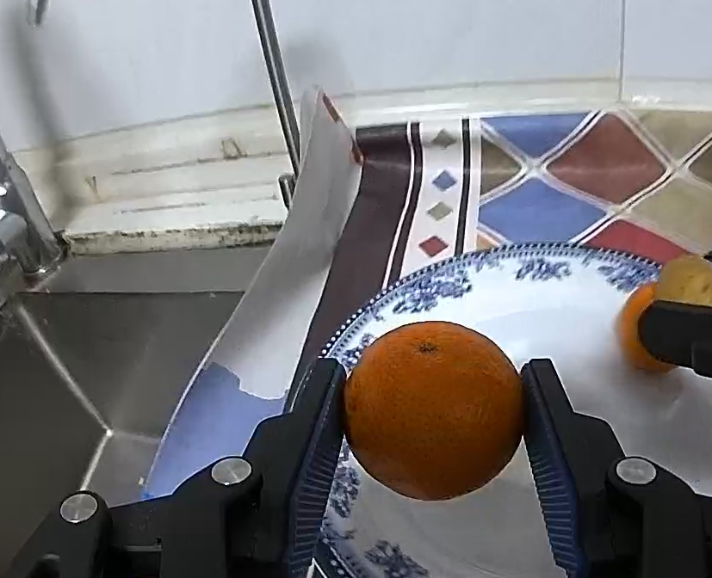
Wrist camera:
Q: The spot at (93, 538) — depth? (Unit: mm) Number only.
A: 67
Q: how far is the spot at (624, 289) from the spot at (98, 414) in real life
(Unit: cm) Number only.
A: 30.9
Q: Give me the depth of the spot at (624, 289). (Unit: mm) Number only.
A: 244
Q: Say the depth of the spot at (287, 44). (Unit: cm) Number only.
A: 35.7
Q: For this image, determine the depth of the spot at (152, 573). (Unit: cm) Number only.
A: 7.3
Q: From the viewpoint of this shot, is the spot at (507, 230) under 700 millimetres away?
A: yes
